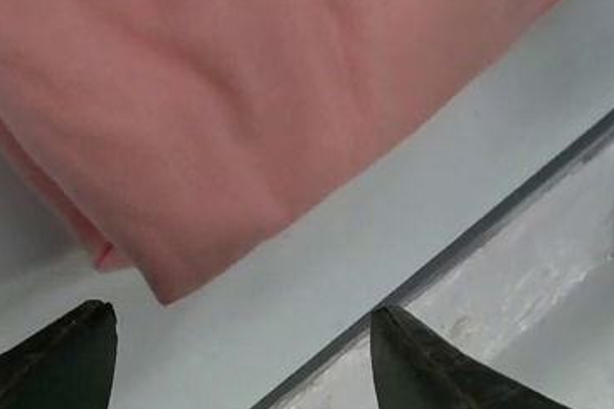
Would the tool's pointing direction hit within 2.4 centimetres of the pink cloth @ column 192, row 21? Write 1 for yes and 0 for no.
0
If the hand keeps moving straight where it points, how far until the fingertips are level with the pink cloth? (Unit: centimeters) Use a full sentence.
Measured along the approach axis, the fingertips are short of the pink cloth by 3.0 centimetres.
